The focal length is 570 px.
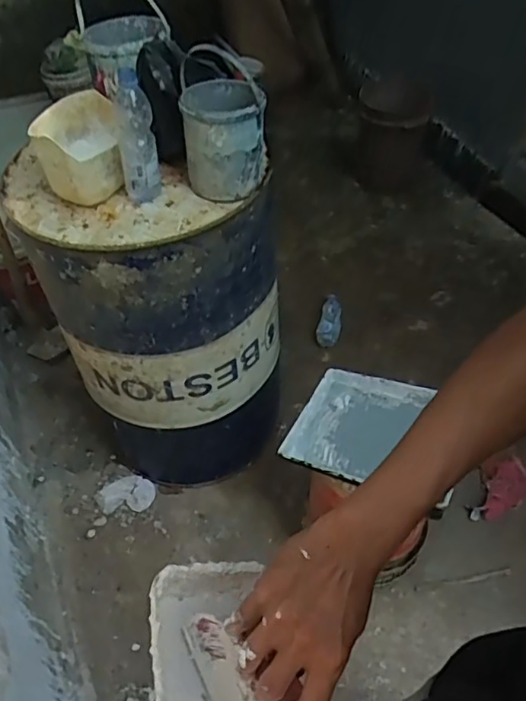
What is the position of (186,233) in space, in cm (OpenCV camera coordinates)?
(-14.7, -22.2, 110.1)

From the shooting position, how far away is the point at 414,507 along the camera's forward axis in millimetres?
397

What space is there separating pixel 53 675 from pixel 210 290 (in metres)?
0.912

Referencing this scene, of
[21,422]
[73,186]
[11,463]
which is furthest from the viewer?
[21,422]

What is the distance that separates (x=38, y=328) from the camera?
2.384 m

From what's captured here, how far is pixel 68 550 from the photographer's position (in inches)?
63.10

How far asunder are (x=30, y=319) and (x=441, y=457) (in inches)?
88.47

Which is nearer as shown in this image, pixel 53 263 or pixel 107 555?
pixel 53 263

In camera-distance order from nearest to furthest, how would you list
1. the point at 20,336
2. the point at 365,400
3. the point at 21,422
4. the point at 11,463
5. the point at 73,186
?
the point at 73,186
the point at 365,400
the point at 11,463
the point at 21,422
the point at 20,336

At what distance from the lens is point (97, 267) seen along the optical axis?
1.123 meters

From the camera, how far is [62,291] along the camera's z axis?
122.8 cm

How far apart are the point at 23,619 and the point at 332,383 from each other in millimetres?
871

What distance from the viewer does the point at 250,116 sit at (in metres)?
1.079

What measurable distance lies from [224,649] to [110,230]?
883mm

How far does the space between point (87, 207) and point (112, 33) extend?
1.383ft

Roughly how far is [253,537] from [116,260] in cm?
96.9

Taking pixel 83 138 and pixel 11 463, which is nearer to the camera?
pixel 83 138

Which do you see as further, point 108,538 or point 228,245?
point 108,538

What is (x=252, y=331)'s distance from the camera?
1.434m

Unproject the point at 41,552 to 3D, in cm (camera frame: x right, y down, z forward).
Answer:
(-59.5, 54.2, 148.3)

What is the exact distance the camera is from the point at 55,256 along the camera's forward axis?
1.141 metres

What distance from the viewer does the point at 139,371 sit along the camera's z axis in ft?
4.483

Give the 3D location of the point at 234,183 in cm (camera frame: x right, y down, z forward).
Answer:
(-5.6, -32.6, 114.9)
